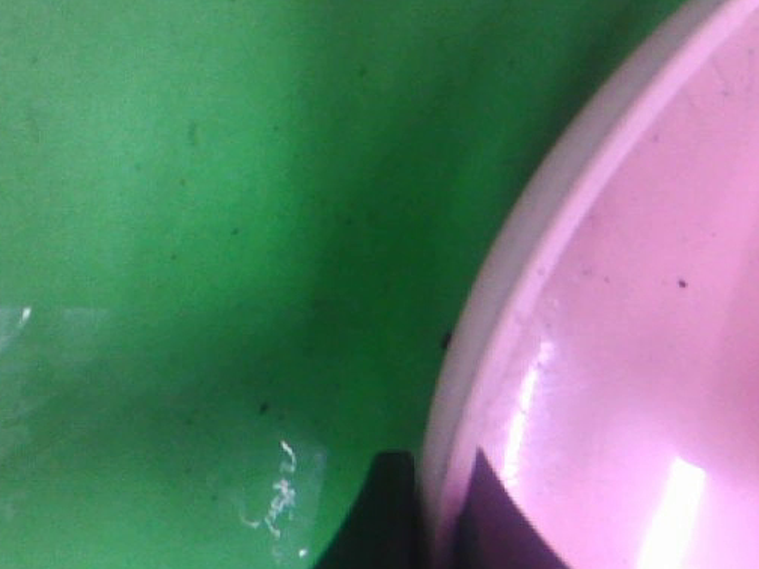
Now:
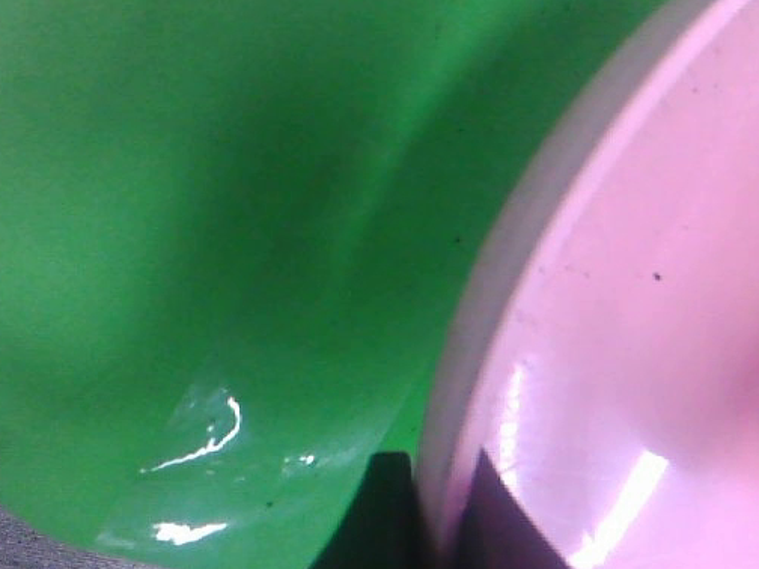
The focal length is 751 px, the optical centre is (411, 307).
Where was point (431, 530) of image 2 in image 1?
on the gripper
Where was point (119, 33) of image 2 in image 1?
out of view
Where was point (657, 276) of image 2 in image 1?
moved
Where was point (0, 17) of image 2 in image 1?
out of view
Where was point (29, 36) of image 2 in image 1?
out of view
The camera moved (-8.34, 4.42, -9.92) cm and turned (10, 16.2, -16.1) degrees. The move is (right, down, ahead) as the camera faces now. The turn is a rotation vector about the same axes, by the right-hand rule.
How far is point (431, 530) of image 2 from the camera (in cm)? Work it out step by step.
Match in image 1: it moves with the camera, so can't triangulate
Depth ≈ 9.6 cm
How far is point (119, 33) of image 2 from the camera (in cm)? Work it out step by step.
Match in image 1: out of view, so can't triangulate
Depth ≈ 16.0 cm
